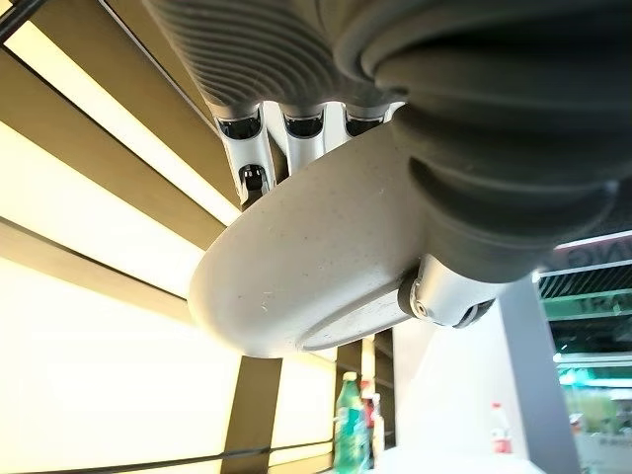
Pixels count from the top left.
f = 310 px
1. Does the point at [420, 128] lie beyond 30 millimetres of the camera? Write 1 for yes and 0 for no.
1
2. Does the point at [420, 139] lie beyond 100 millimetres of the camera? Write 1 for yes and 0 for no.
0
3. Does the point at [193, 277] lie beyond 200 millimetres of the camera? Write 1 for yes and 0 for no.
0
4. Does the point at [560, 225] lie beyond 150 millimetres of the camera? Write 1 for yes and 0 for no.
0
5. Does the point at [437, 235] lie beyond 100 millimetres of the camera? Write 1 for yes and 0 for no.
0
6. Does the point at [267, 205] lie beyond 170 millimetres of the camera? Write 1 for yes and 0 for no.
0
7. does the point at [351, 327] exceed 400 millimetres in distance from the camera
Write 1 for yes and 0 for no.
0
